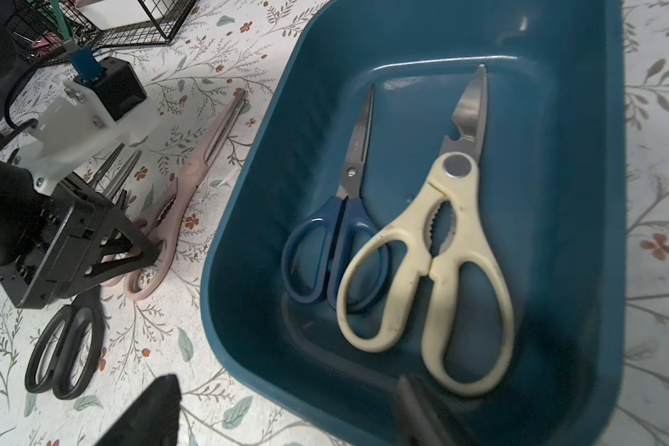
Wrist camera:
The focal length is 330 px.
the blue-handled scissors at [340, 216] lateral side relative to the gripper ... Right.
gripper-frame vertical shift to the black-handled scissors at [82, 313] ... Down by 115 millimeters.
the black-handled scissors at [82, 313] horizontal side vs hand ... Left.
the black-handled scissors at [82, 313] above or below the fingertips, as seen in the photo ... Above.
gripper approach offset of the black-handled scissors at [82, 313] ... 148 millimeters.
